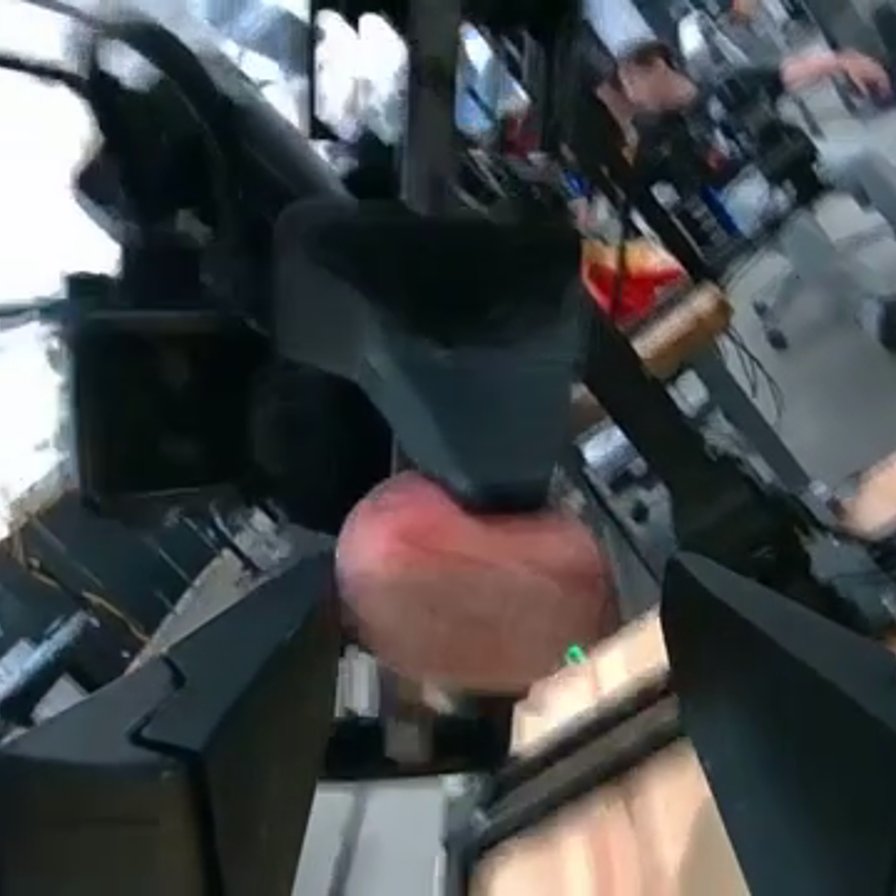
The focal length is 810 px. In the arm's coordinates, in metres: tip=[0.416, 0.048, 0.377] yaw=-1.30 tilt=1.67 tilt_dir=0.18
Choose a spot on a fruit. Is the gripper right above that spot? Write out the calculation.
Fruit: pixel (464, 586)
Going straight down, the gripper lands at: (517, 595)
Gap right in the image ~ -0.004 m
Gap up in the image ~ -0.001 m
Image right, in the arm's axes = (cos(yaw), sin(yaw)) = (cos(-1.30), sin(-1.30)) = (0.267, -0.964)
Image up, in the arm's axes = (-sin(yaw), cos(yaw)) = (0.964, 0.267)
Move = gap right * image right + gap up * image up = -0.004 * (0.267, -0.964) + (-0.001) * (0.964, 0.267) = (-0.002, 0.004) m
Goal = tip + move = (0.416, 0.048) + (-0.002, 0.004) = (0.414, 0.052) m
Length of the move = sqrt((-0.002)**2 + 0.004**2) = 0.004 m
Lined up (within 0.02 m)? 0.004 < 0.02, so yes
